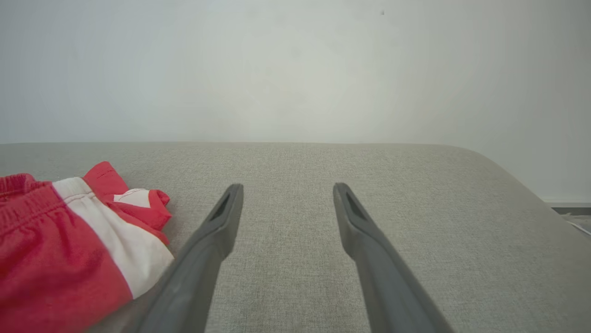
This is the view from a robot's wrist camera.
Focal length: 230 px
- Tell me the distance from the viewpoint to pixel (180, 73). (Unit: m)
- ~0.471 metres
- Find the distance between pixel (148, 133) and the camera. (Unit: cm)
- ~54.6 centimetres
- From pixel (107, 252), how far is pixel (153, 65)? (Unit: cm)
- ~44.8 centimetres
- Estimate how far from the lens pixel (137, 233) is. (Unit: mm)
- ~162 millimetres
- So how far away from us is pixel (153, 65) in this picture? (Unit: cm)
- ~46.3 centimetres
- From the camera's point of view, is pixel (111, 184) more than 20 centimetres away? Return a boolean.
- True
